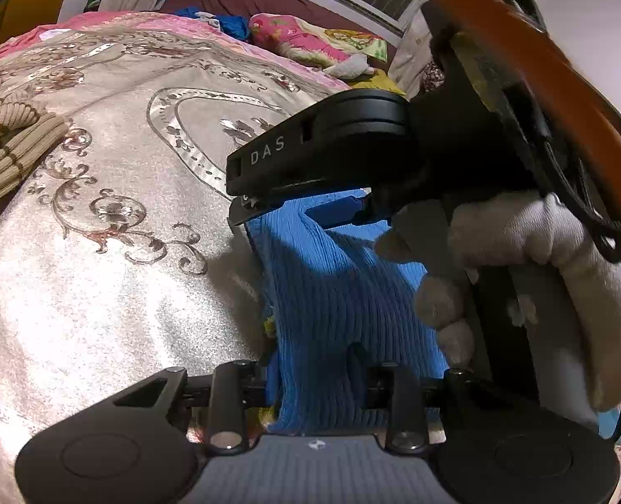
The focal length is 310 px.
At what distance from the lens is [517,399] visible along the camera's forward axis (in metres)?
0.064

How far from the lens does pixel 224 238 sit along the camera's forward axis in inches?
7.66

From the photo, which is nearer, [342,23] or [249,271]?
[249,271]

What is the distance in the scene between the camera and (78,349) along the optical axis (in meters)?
0.107

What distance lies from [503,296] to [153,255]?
0.548 feet

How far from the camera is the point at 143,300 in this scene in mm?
137

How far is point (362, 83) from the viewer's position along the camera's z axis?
1550mm

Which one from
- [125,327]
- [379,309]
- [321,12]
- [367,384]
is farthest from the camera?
[321,12]

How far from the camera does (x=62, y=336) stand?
10.6cm

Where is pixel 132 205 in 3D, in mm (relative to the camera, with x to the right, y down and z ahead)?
(-113, -31, 173)

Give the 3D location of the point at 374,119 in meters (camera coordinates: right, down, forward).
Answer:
(0.019, -0.039, 0.085)

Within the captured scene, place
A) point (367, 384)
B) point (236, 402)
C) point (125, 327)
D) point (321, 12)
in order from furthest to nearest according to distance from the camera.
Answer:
point (321, 12)
point (125, 327)
point (367, 384)
point (236, 402)

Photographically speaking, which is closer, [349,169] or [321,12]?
[349,169]

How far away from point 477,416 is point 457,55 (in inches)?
4.09

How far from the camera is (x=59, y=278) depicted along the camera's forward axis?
12.0cm

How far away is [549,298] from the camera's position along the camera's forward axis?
0.082 metres

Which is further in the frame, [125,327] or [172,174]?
[172,174]

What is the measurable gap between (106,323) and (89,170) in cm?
12.2

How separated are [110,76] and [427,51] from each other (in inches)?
80.28

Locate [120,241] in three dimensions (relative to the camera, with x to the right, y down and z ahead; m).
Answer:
(-0.106, -0.008, 0.150)

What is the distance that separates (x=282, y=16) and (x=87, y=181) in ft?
5.846

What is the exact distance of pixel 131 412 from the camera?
6.0 cm

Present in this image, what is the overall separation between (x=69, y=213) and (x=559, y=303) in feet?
0.791
